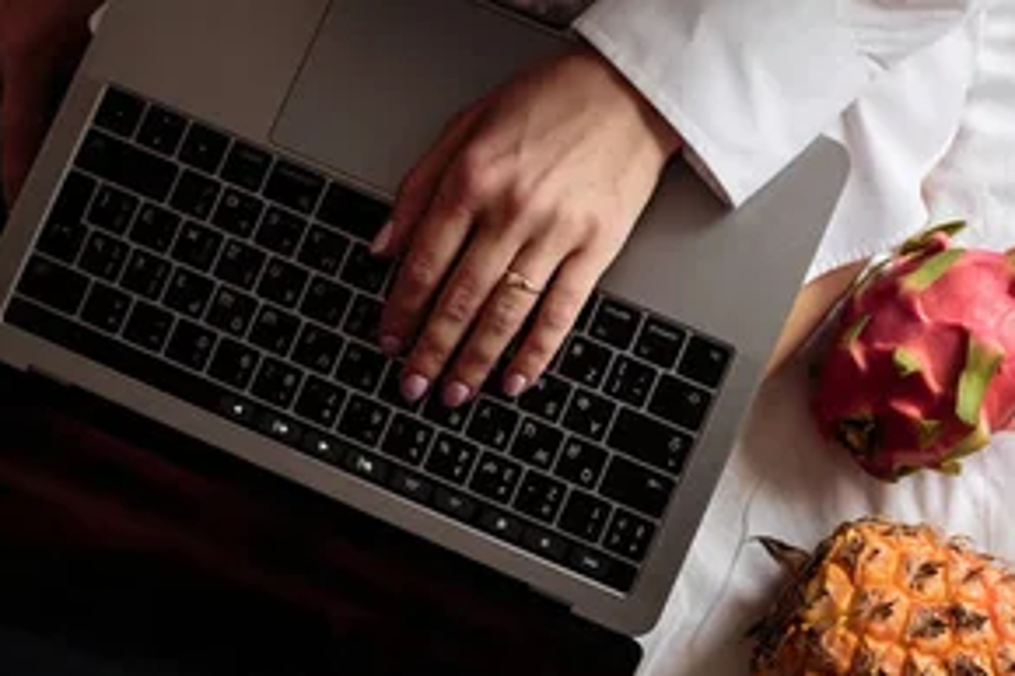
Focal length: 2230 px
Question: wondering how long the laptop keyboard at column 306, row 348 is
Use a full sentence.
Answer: Measured along its longest side, the laptop keyboard at column 306, row 348 is about 25.3 centimeters.

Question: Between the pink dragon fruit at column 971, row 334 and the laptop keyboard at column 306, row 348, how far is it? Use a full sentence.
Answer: Measured point to point, the laptop keyboard at column 306, row 348 and the pink dragon fruit at column 971, row 334 are 27.1 centimeters apart.

